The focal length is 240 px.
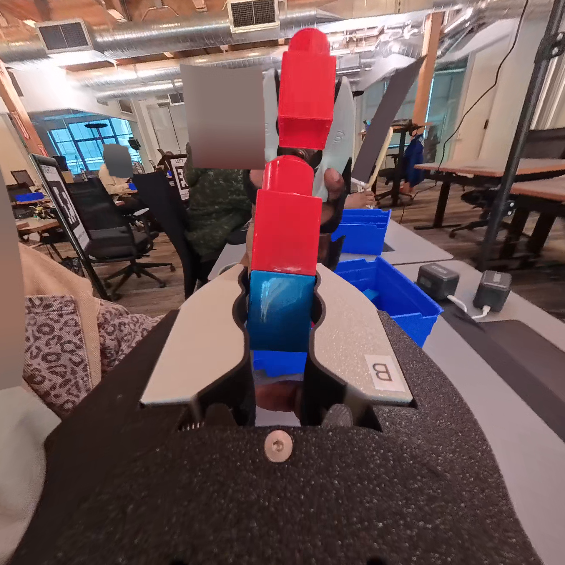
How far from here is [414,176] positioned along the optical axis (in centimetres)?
392.9

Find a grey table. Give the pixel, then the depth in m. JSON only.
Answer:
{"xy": [504, 412], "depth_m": 0.313}

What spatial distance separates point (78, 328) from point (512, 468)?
50.9 cm

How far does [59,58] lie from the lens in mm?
3685

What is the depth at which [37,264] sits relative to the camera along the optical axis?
0.283 metres

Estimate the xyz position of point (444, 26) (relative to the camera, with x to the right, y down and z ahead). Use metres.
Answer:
(2.709, -4.289, 3.965)

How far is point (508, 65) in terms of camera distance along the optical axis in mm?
4011

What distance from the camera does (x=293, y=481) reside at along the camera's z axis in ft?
0.148

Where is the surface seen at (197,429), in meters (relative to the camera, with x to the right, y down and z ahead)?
(-0.019, 0.033, 0.053)

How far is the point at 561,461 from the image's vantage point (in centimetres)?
26.3

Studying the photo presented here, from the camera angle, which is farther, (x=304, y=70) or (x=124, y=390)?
(x=304, y=70)

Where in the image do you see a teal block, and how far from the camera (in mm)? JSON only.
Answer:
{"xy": [280, 315], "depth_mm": 116}

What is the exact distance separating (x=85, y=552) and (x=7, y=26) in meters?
6.677

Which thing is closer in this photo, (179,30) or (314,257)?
(314,257)

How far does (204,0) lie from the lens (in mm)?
3477

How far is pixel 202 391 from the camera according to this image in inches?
2.52

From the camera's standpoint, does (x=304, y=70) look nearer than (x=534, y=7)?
Yes

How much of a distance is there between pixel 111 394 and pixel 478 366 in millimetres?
488

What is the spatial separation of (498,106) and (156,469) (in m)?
6.603
